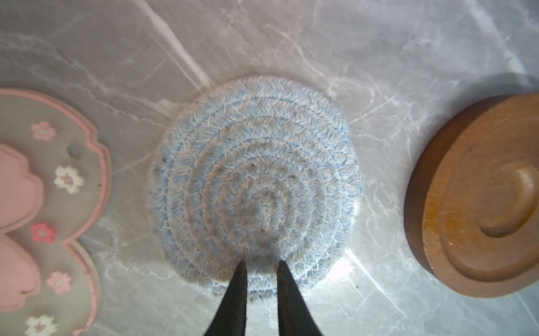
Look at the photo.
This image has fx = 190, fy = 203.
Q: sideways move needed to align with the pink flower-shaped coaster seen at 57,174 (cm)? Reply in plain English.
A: The lateral move that lines the hand up with the pink flower-shaped coaster seen at 57,174 is 9.0 cm left.
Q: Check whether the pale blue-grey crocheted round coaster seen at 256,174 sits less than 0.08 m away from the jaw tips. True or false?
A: True
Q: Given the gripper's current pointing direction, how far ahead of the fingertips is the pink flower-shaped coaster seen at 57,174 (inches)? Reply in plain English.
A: Moving straight along its axis, the tool tip reaches the level of the pink flower-shaped coaster seen at 57,174 after 0.5 in.
